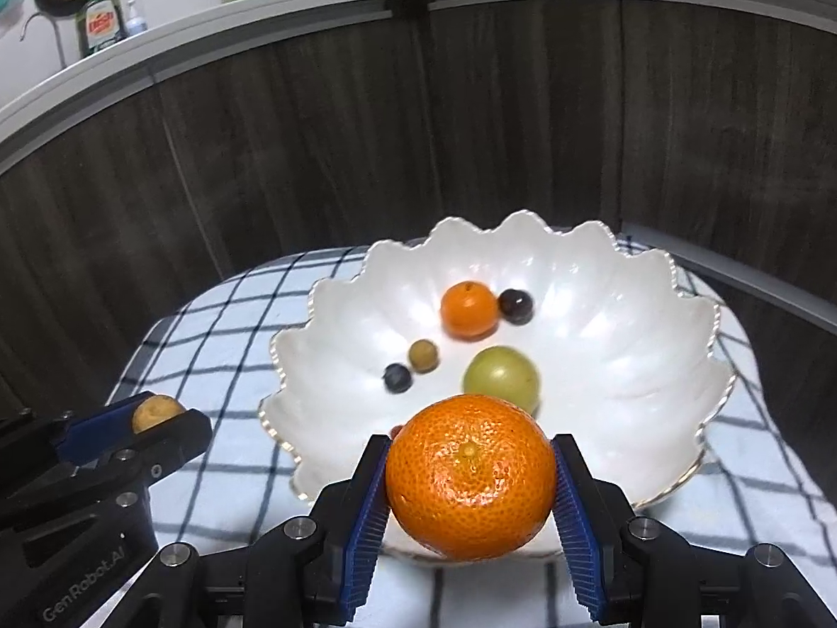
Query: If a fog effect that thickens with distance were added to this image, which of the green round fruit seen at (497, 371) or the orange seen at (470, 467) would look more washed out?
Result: The green round fruit
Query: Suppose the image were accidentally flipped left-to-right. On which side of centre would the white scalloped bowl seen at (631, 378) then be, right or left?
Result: Left
